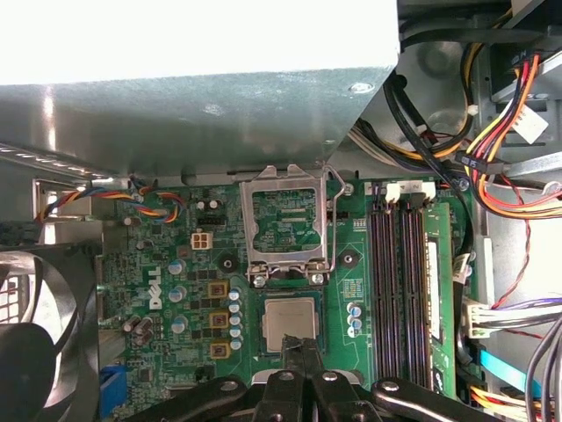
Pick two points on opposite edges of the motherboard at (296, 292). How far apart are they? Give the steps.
Actual size ≈ 20.7 cm
Edge pixels: (103, 304), (451, 284)
Size in pixels = sqrt((451 - 103)^2 + (304 - 284)^2) = 349 px
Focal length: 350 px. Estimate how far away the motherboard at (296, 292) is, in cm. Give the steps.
Depth = focal length * actual size / size in pixels = 350 * 20.7 / 349 = 20.8 cm
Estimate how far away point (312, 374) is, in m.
0.112
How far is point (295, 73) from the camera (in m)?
0.081
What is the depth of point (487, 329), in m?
0.193
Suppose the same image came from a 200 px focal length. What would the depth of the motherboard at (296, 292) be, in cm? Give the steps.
Depth = focal length * actual size / size in pixels = 200 * 20.7 / 349 = 11.9 cm
